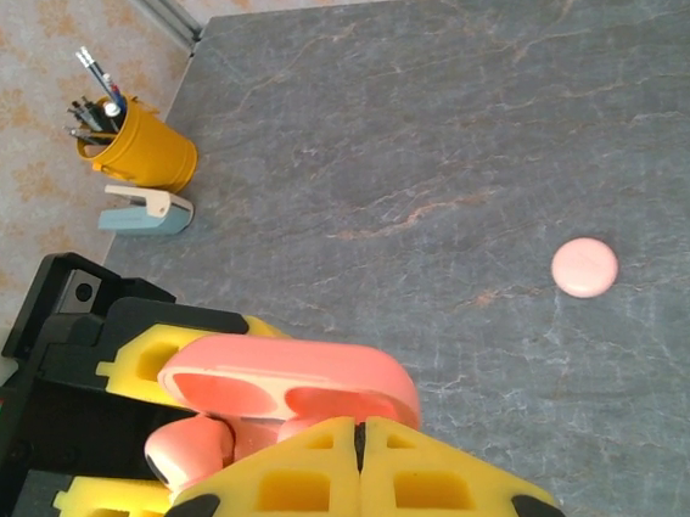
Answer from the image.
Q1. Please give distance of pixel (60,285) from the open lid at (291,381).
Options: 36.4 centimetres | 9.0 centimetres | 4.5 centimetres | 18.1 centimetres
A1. 9.0 centimetres

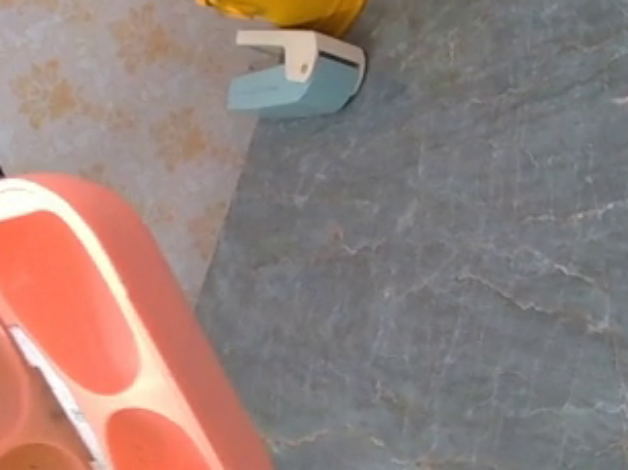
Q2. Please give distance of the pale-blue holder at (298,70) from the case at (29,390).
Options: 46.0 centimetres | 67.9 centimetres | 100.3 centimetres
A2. 46.0 centimetres

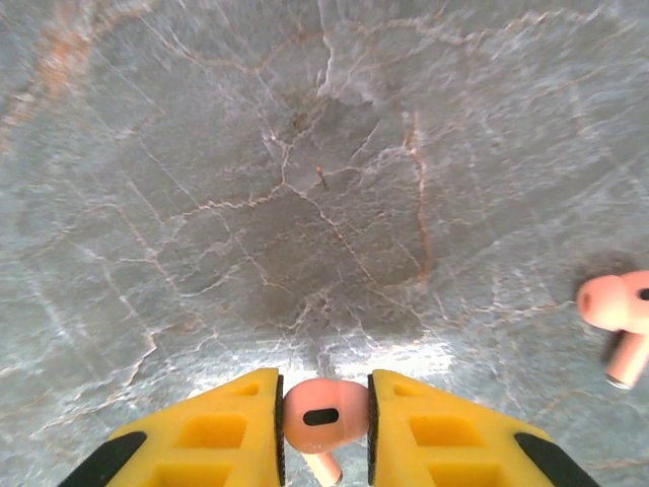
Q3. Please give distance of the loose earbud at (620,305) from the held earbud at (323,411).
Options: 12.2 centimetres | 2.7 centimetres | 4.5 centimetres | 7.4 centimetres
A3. 7.4 centimetres

